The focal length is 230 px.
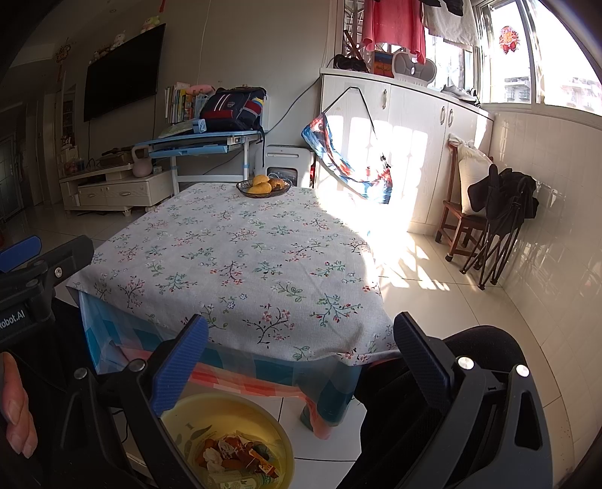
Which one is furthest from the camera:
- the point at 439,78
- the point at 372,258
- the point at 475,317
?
the point at 439,78

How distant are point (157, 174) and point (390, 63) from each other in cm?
183.7

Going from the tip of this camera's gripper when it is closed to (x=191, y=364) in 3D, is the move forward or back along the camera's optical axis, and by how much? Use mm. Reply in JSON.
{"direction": "back", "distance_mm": 46}

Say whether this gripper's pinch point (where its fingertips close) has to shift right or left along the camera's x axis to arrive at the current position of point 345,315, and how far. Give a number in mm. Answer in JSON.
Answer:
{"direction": "right", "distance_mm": 45}

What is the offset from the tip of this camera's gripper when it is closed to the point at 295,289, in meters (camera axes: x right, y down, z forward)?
(-0.008, 0.006, 0.135)

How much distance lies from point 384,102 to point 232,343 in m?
1.375

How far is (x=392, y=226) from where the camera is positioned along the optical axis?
145.4 centimetres

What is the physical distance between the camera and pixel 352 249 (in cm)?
35.5

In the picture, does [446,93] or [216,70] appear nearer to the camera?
[446,93]

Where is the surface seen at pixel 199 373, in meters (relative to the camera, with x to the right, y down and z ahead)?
(-0.187, 0.222, 0.352)

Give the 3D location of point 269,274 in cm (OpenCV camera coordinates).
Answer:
(-4.0, 2.7, 29.3)

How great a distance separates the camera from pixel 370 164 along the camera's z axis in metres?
1.246

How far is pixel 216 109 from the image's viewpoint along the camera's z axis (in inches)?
39.25

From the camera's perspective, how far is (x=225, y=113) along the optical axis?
994mm

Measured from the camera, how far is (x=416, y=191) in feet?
4.294

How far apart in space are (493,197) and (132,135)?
8.599ft

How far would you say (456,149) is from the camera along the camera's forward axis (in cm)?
109.6

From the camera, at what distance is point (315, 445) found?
0.402m

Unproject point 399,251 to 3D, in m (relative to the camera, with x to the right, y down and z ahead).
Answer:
(0.554, -0.005, 1.230)

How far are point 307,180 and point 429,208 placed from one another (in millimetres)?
829

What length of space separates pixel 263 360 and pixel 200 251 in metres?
0.185

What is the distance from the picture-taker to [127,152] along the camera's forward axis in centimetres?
125.2

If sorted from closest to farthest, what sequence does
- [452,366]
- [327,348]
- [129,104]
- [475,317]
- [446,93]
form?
[452,366] → [327,348] → [475,317] → [446,93] → [129,104]

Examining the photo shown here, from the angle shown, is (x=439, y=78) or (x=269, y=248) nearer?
(x=269, y=248)

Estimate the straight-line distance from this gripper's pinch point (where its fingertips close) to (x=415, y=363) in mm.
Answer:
68

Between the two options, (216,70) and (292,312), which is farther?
(216,70)

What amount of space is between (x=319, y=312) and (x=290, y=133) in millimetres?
1481
